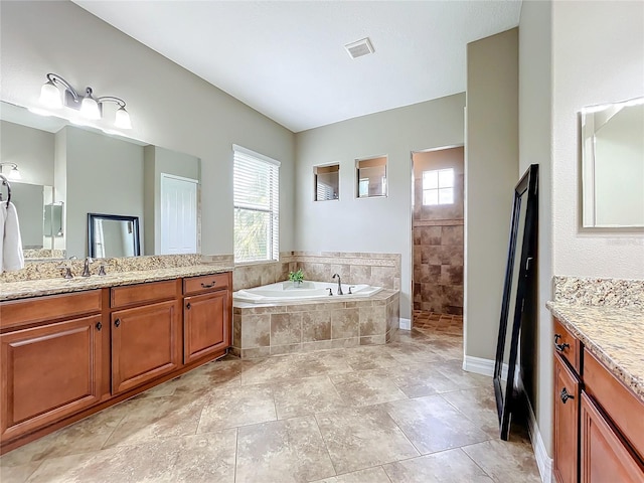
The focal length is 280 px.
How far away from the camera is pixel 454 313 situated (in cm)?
452

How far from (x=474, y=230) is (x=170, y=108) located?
3.21 m

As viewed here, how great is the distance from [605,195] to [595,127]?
1.03ft

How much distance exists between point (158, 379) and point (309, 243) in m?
2.80

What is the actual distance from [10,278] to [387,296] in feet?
10.8

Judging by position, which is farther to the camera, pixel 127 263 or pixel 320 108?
pixel 320 108

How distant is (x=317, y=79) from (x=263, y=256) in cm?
246

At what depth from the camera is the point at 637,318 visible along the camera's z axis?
1.06 meters

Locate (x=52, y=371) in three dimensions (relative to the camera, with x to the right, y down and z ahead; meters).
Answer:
(-1.57, 0.76, 1.63)

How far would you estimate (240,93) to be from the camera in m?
3.48

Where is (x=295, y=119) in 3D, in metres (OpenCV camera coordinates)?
(-0.40, -1.85, 4.22)

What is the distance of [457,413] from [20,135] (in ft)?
11.8

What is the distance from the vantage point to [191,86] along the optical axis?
3.05m

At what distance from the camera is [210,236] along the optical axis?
3.30 m

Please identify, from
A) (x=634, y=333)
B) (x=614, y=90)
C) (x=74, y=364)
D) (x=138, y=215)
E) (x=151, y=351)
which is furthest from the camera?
(x=138, y=215)

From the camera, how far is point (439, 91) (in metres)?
3.39

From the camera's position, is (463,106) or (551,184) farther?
(463,106)

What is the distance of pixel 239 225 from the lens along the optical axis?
3811mm

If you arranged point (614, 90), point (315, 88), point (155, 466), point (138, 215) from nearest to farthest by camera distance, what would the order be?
point (614, 90)
point (155, 466)
point (138, 215)
point (315, 88)

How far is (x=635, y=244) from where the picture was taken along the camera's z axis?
1185mm

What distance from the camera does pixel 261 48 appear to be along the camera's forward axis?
8.66 feet

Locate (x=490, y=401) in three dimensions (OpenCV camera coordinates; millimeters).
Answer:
(1243, 1184, 2057)

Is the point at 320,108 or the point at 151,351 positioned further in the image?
the point at 320,108
